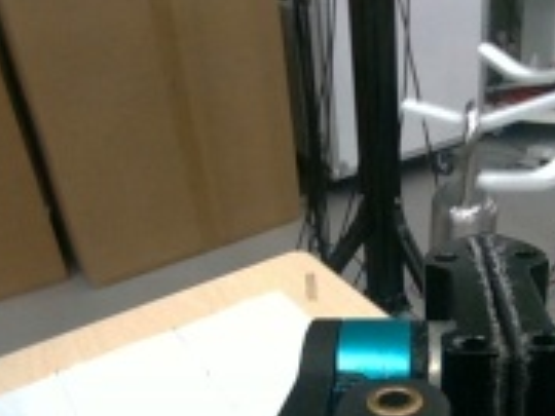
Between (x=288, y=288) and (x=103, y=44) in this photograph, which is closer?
(x=288, y=288)

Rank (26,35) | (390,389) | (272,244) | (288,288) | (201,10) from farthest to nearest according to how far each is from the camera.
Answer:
(272,244)
(201,10)
(26,35)
(288,288)
(390,389)

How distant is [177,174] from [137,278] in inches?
14.11

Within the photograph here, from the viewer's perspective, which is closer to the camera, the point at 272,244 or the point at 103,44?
the point at 103,44

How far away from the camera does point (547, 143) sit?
9.421 ft

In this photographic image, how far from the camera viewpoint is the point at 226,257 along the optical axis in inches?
91.17

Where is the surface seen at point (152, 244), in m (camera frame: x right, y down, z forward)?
(-0.384, 0.123, 2.251)

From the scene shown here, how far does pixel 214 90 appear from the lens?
217.6 cm

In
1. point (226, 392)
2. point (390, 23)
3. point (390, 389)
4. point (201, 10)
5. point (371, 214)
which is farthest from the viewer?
point (201, 10)

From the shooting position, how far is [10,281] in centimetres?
218.2

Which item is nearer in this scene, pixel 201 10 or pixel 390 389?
pixel 390 389

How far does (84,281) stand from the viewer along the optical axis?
225.0 centimetres

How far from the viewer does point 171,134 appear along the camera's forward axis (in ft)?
7.08

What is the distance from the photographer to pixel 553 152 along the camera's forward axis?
9.074 ft

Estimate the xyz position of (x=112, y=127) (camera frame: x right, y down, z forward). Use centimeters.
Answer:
(-45.6, -22.4, 207.5)

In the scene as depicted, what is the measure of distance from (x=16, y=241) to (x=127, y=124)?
1.582ft

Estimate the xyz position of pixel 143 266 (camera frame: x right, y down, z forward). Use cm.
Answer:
(-41.6, 19.3, 226.3)

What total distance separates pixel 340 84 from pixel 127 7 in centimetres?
65.8

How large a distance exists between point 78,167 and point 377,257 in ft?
2.98

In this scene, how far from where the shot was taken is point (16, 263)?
217.5 cm

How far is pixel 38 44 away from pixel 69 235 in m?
0.56

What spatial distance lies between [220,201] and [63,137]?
52.0cm

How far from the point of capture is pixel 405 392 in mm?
68
